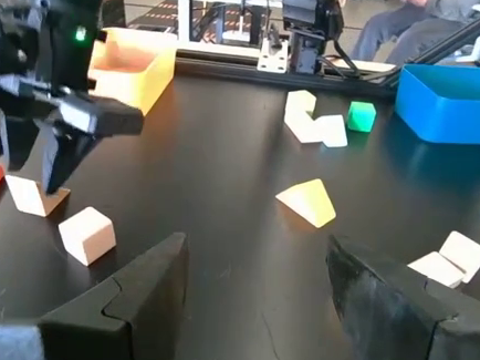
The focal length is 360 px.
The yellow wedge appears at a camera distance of 34.5 cm.
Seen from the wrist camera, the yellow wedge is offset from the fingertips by 6.4 cm right.
